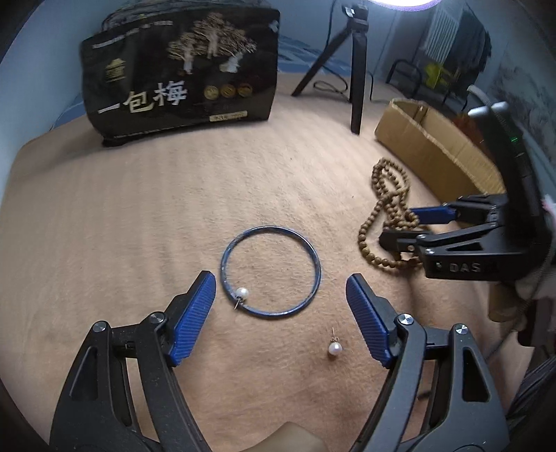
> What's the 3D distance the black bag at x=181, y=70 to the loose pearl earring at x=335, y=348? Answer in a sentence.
A string stretched from the black bag at x=181, y=70 to the loose pearl earring at x=335, y=348 would measure 288 millimeters.
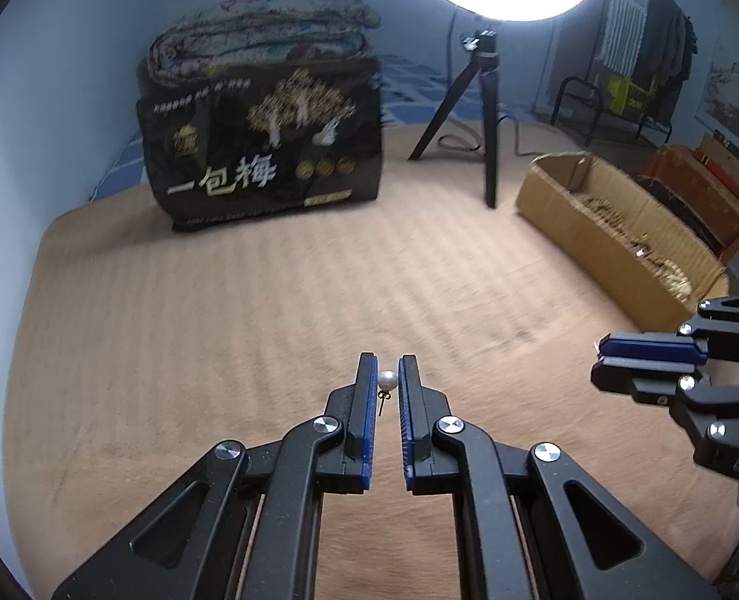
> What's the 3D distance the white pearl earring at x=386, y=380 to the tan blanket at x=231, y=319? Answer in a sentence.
A string stretched from the white pearl earring at x=386, y=380 to the tan blanket at x=231, y=319 would measure 144 millimeters.
